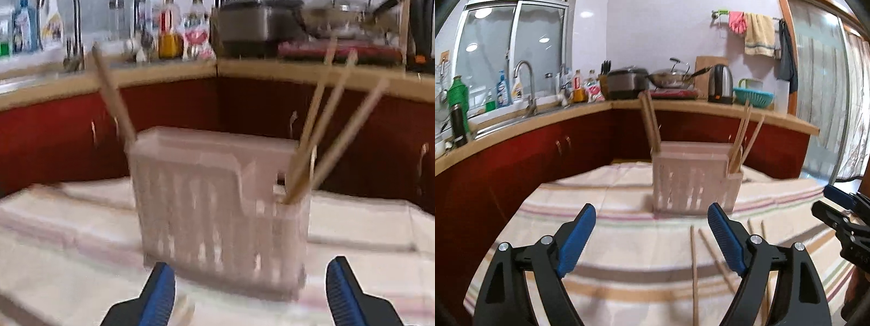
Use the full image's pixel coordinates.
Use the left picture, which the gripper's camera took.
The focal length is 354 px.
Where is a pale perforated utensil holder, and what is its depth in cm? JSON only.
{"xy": [214, 224], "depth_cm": 32.6}
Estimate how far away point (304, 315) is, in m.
0.322
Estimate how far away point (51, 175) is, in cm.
80.5
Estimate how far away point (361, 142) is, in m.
0.749
